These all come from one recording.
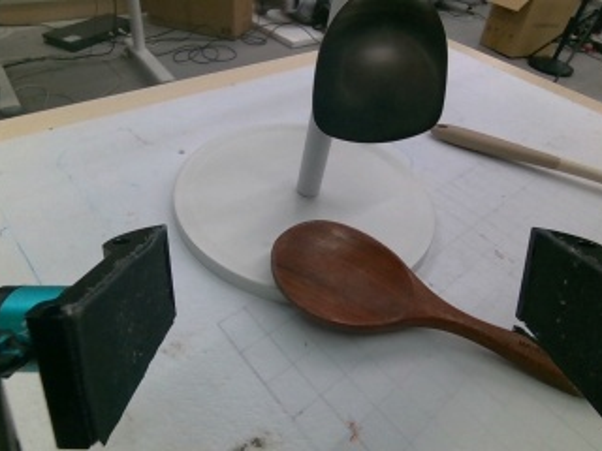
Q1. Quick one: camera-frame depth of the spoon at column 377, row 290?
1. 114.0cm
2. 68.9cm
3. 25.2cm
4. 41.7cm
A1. 3. 25.2cm

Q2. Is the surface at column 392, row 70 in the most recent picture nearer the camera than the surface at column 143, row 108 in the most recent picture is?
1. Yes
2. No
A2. 1. Yes

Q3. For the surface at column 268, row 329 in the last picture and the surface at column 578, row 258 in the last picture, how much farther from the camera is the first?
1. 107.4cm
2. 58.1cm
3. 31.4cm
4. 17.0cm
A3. 4. 17.0cm

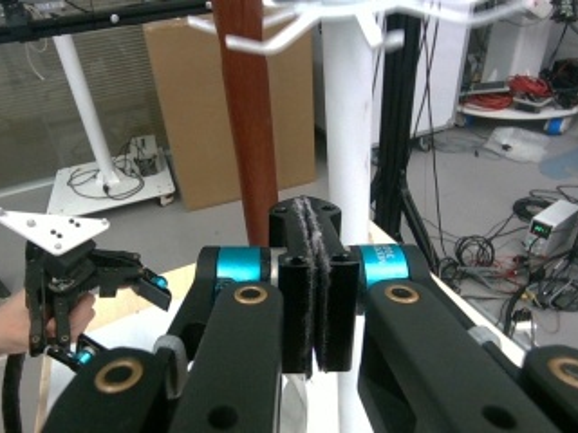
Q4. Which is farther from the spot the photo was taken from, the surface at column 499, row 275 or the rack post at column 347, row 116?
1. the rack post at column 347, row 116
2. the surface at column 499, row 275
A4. 2. the surface at column 499, row 275

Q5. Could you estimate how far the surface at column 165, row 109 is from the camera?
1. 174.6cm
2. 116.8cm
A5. 1. 174.6cm

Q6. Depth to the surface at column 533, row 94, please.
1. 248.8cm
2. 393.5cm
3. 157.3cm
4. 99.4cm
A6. 1. 248.8cm

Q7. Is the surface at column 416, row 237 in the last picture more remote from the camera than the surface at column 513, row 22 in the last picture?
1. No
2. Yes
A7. 1. No

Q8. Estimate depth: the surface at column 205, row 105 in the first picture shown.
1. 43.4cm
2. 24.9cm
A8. 1. 43.4cm

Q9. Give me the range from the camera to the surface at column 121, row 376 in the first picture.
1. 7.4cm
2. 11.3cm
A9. 1. 7.4cm

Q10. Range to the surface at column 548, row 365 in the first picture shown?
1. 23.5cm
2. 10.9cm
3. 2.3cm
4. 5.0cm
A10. 1. 23.5cm

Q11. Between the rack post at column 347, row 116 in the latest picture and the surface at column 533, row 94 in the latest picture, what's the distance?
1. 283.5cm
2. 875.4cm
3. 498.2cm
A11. 1. 283.5cm

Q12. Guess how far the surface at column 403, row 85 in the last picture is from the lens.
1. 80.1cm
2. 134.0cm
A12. 2. 134.0cm

